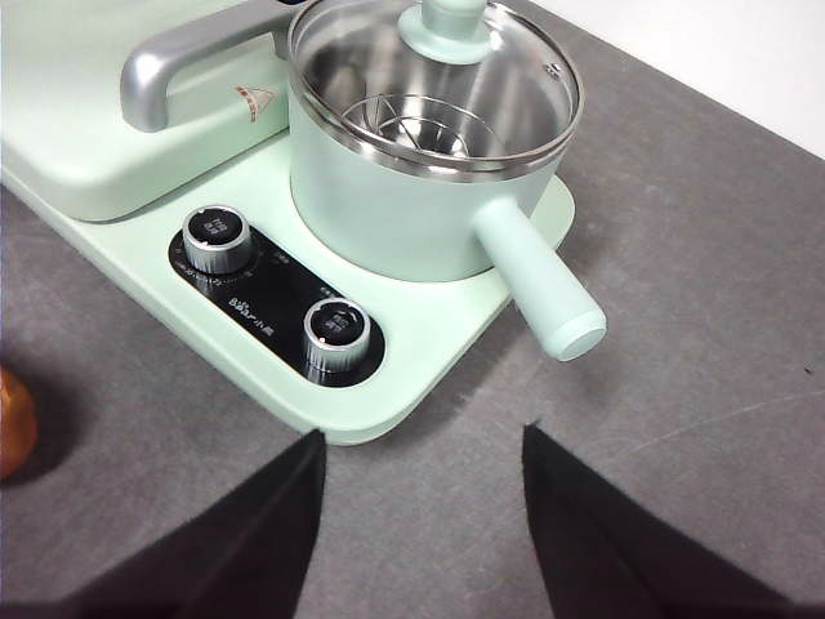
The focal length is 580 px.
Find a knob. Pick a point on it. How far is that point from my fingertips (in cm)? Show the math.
Where the fingertips would meet: pixel (427, 447), depth ≈ 12.3 cm
Knob: pixel (337, 325), depth ≈ 28.7 cm
Ahead = object depth - fingertip depth = 28.7 - 12.3 = 16.4 cm
Right of the fingertips ≈ -4.3 cm
Down from the fingertips ≈ -2.1 cm
Total distance = √(ahead² + right² + down²) = √(16.4² + (-4.3)² + (-2.1)²) = 17.1 cm
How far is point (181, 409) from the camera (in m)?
0.323
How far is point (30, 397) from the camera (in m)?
0.290
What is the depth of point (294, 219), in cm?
34.5
